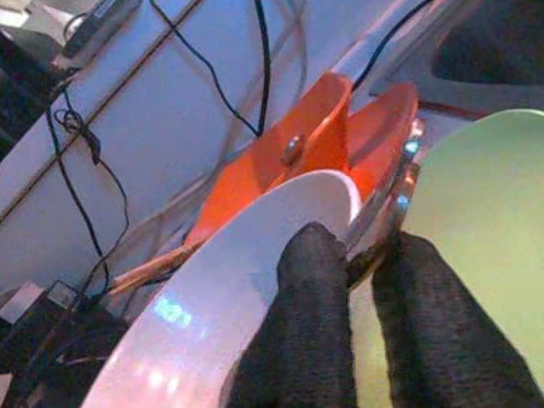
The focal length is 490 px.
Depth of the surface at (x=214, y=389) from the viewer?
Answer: 246 millimetres
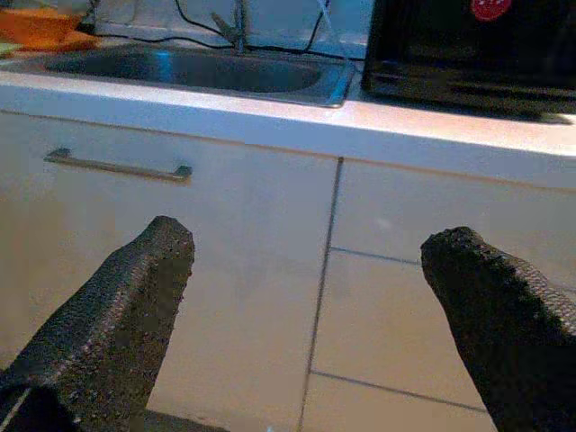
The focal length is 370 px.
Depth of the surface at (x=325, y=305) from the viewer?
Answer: 510 millimetres
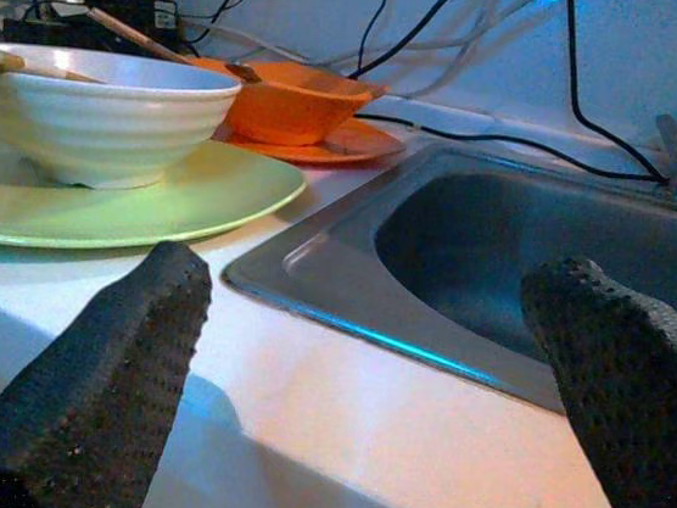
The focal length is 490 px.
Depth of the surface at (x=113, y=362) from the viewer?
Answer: 64 millimetres
